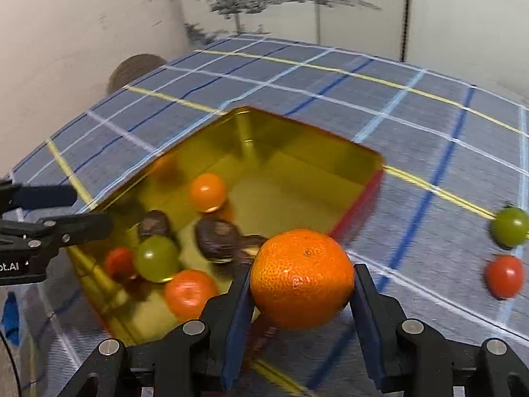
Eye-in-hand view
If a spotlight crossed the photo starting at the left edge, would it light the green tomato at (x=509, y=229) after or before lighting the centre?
after
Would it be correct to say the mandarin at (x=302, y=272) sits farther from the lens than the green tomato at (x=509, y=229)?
no
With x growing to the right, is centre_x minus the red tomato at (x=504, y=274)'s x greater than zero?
no
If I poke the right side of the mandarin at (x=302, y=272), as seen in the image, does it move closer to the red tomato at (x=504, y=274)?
no
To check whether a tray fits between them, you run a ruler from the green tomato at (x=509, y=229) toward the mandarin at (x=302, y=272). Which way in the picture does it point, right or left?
left
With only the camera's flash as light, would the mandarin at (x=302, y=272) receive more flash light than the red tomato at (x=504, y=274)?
yes
